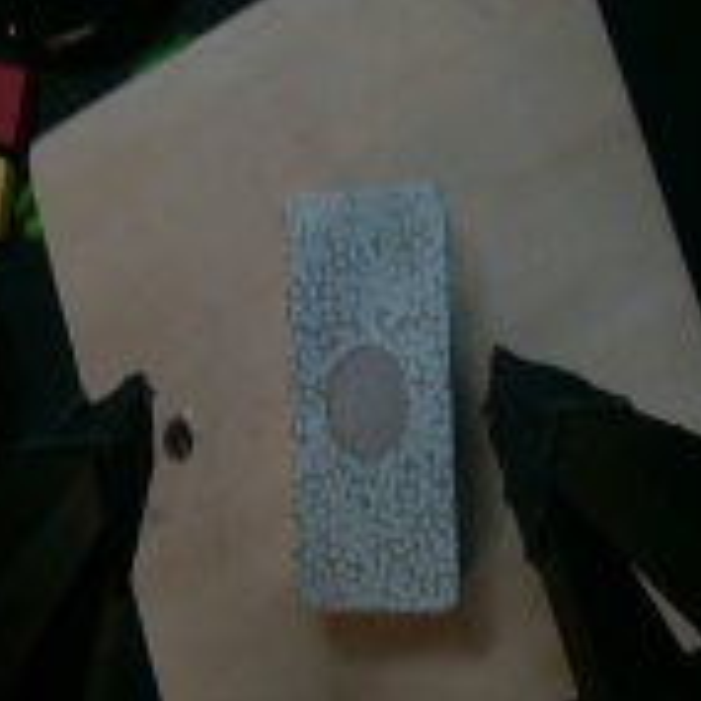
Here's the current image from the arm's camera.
How far does the camera sit from pixel (367, 71)? Measure in centimetres. No need to be exact. 20 cm
Can you tell how far pixel (441, 688) is from the camera? Measure in centimetres. No need to be exact. 20 cm
how far is pixel (441, 688) from pixel (545, 348) in real life
Measure in centimetres. No need to be exact. 7 cm
Pixel (160, 575) is how far from pixel (338, 649)? Measure in centimetres. No need to be exact. 5 cm
Could you tell me how far apart pixel (140, 199) and pixel (224, 387) really are? Measure in centimetres. No need to be exact. 5 cm
What is the depth value of pixel (224, 387)? Measure in centimetres. No need to be exact. 21 cm
